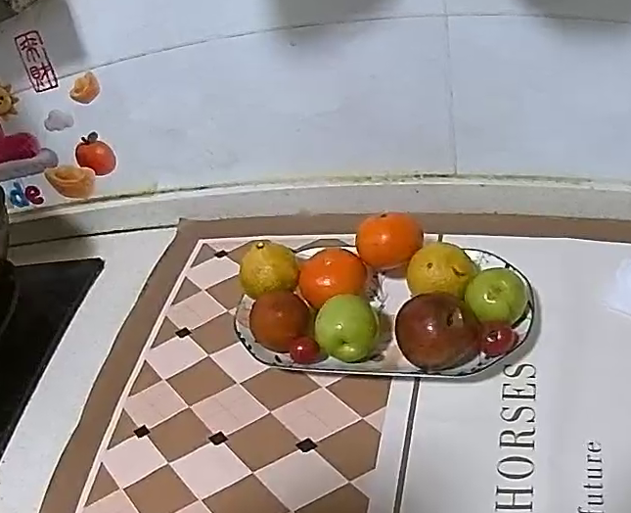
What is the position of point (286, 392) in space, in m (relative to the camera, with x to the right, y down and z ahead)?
(-0.028, 0.121, 0.539)

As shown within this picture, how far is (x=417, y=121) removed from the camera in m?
0.63

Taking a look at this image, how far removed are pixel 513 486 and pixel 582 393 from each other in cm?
10.9

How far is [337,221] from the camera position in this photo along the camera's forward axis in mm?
712

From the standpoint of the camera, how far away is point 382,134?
2.128ft

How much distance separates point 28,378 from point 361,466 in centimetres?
41.5

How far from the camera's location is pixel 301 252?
0.69 metres

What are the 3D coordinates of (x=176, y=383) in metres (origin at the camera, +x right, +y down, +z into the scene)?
(-0.140, 0.119, 0.580)

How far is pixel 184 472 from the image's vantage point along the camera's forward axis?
19.67 inches

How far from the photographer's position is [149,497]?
488mm

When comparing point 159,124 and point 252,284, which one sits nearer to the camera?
point 252,284

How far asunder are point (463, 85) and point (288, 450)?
1.273 ft

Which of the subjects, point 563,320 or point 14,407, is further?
point 14,407

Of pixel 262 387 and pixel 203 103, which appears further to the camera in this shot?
pixel 203 103

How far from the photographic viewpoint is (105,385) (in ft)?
1.98

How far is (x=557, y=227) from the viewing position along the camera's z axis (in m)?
0.63

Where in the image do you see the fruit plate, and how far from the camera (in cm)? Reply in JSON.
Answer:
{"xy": [276, 358], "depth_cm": 55.0}

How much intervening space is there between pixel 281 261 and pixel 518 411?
258 mm
